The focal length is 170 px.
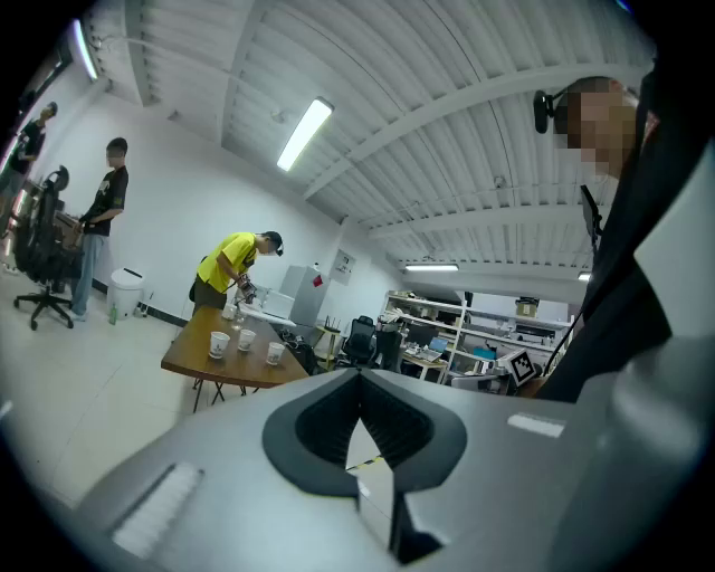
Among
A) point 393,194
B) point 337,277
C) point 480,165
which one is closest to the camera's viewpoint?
point 480,165

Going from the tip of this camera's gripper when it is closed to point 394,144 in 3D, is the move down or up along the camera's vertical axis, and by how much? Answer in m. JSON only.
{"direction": "up", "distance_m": 1.616}

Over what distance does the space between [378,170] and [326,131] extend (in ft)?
2.66

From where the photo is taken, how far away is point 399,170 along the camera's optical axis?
1857mm

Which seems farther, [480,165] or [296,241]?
[296,241]

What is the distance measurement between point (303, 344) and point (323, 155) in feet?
8.46

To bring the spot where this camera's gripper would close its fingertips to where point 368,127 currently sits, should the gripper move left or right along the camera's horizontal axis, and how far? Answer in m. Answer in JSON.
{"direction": "right", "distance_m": 0.115}

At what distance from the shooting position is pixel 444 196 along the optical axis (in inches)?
79.55

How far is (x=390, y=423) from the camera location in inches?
3.04

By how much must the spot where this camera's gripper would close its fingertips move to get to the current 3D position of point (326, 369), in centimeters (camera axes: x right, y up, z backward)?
(-49.4, -134.0, -244.0)

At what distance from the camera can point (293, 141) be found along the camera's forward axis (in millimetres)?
1398

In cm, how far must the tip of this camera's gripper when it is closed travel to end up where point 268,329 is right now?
141.9

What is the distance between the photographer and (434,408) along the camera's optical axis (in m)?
0.07

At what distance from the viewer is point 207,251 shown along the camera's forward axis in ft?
6.40

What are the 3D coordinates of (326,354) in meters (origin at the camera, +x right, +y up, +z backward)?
(-0.519, -1.238, -2.782)

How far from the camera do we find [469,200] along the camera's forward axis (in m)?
1.89

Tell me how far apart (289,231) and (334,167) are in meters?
1.31

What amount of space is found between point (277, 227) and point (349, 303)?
1.99 m

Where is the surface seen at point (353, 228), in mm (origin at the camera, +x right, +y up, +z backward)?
(-64, 1143, -3385)

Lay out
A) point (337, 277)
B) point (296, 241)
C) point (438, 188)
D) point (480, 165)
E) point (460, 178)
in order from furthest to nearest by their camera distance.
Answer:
point (337, 277), point (296, 241), point (438, 188), point (460, 178), point (480, 165)

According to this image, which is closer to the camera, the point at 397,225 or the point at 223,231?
the point at 223,231

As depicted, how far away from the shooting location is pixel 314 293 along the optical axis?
251.2 centimetres

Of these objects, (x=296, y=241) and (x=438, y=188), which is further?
(x=296, y=241)

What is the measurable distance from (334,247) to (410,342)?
2343 mm

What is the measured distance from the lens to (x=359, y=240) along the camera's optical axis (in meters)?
3.50

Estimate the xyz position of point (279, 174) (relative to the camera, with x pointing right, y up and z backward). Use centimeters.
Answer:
(-134.1, 190.6, -250.3)

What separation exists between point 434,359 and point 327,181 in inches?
121.23
